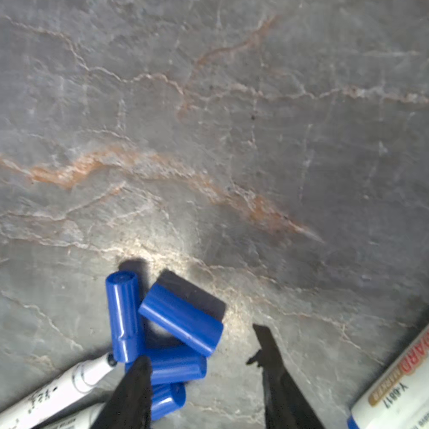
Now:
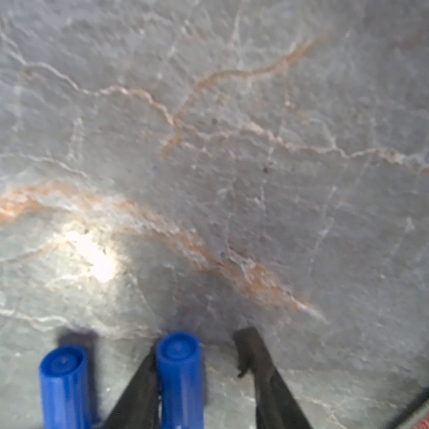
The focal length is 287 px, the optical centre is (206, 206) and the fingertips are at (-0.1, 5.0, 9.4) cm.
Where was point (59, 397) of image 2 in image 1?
[119, 300]
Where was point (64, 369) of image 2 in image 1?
[122, 280]
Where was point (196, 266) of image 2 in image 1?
[210, 200]
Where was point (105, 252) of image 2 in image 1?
[145, 194]
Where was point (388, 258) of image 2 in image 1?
[368, 180]
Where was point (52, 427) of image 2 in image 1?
[116, 325]
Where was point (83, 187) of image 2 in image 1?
[127, 147]
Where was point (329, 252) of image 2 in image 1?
[314, 180]
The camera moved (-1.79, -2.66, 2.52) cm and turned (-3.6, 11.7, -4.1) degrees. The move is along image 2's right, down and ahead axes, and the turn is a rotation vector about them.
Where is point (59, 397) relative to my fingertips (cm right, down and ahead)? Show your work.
Same point in image 1: (119, 300)
Lens distortion: small
With the camera's turn undone = (119, 300) rotated by (3.6, -11.7, 4.1) degrees = (46, 279)
Parallax in y = 279 - 397 = -118 px
Pixels from centre = 279 - 206 = 73 px
Depth = (focal length * move down - pixels from centre * move ahead) / parallax = (287 * (-2.66) - 73 * 2.52) / (-118) = (-763.42 - 183.96) / (-118) = -947.38 / (-118) = 8.0 cm
Right of the camera: about -4.1 cm
Down from the camera: about 5.0 cm
Offset = (right, down, depth) - fingertips = (-4.1, 5.0, 8.0) - (-0.1, 5.0, 9.4) = (-4.0, 0.0, -1.4) cm
Between the fingers? maybe
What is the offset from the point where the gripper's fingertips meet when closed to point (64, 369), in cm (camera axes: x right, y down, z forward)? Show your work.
Same point in image 1: (122, 280)
Lens distortion: small
With the camera's turn undone = (122, 280) rotated by (3.6, -11.7, 4.1) degrees = (50, 258)
Parallax in y = 258 - 369 = -111 px
Pixels from centre = 258 - 206 = 52 px
Depth = (focal length * move down - pixels from centre * move ahead) / parallax = (287 * (-2.66) - 52 * 2.52) / (-111) = (-763.42 - 131.04) / (-111) = -894.46 / (-111) = 8.1 cm
Right of the camera: about -4.0 cm
Down from the camera: about 4.3 cm
Offset = (right, down, depth) - fingertips = (-4.0, 4.3, 8.1) - (-0.1, 5.0, 9.4) = (-3.9, -0.7, -1.3) cm
Between the fingers? maybe
